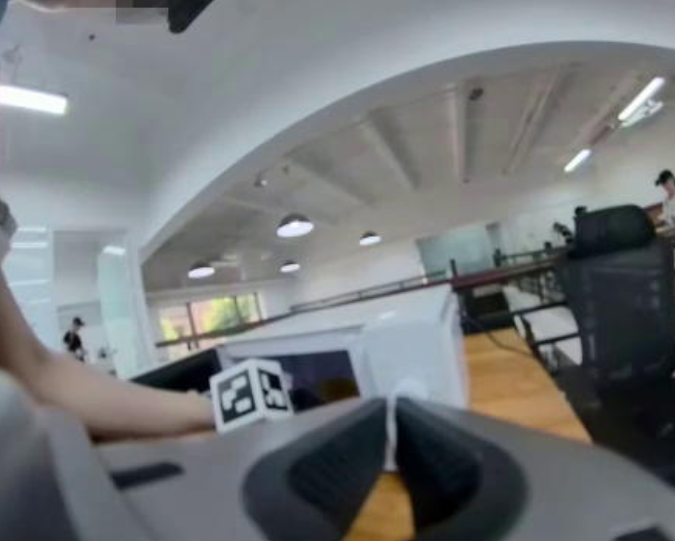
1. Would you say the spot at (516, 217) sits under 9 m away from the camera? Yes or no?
Yes.
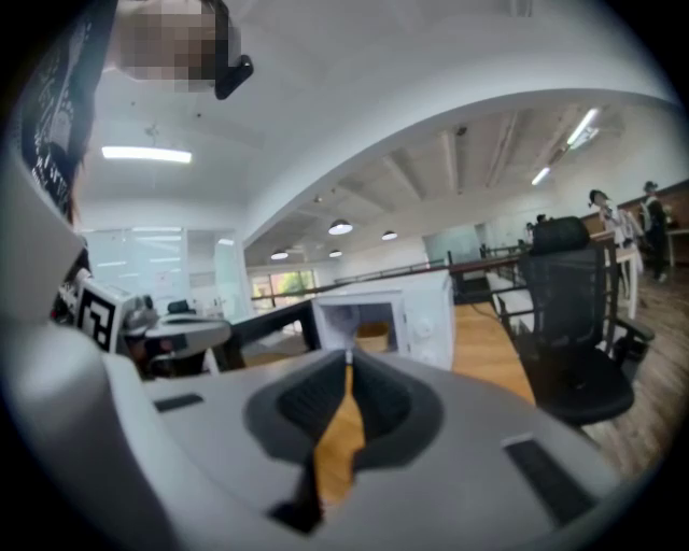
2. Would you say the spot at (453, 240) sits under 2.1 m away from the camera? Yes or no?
No.
